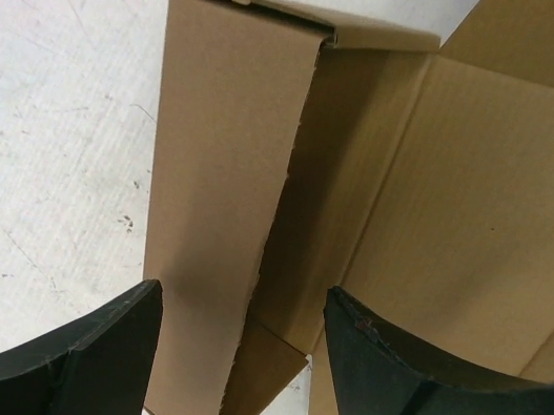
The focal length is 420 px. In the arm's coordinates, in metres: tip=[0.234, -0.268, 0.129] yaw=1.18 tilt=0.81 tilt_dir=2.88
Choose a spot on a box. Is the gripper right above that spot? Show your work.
Box: at (221, 200)
Spot straight below the gripper: (241, 293)
Offset right in the picture ≈ -0.002 m
Offset up in the picture ≈ 0.034 m
Picture right, in the arm's axes = (cos(yaw), sin(yaw)) = (cos(1.18), sin(1.18)) = (0.381, 0.925)
Picture up, in the arm's axes = (-sin(yaw), cos(yaw)) = (-0.925, 0.381)
Move = offset right × picture right + offset up × picture up = -0.002 × (0.381, 0.925) + 0.034 × (-0.925, 0.381) = (-0.032, 0.011) m
Goal = tip + move = (0.234, -0.268) + (-0.032, 0.011) = (0.202, -0.257) m
Length of the move = √((-0.032)² + 0.011²) = 0.034 m
Lined up (within 0.02 m)? 0.034 ≥ 0.02, so no
